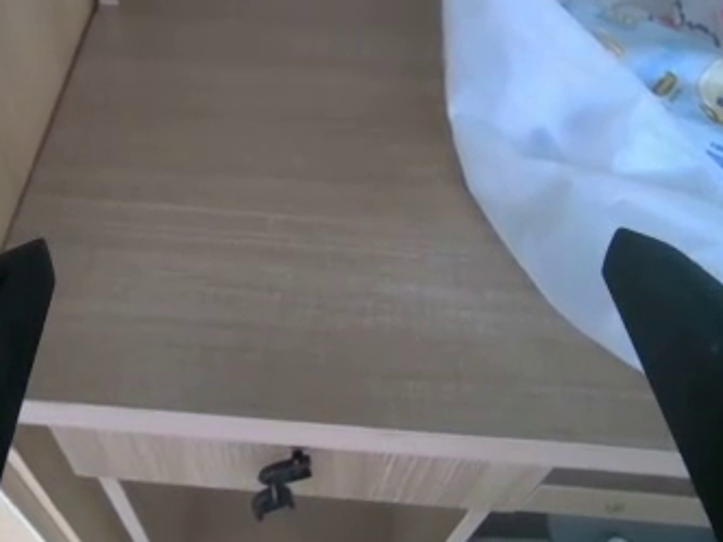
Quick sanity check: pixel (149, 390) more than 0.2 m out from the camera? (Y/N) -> Y
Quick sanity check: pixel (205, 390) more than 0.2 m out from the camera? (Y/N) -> Y
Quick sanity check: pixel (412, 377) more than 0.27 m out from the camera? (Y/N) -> Y
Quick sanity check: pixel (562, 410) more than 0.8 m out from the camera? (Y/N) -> N
